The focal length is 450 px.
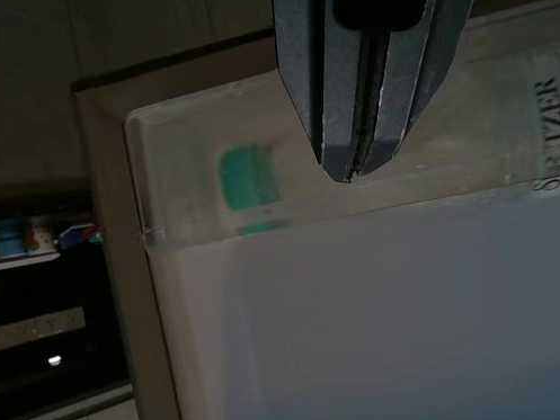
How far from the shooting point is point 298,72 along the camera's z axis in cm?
7.6

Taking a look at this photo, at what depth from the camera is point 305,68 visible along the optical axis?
7.5 centimetres

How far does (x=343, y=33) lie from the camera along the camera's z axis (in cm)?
6.8

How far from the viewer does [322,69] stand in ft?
0.24

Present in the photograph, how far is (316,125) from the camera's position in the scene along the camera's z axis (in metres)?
0.09

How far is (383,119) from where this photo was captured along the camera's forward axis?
8.7 cm

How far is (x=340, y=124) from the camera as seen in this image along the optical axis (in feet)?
0.28

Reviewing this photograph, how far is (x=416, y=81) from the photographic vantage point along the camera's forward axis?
7.9cm
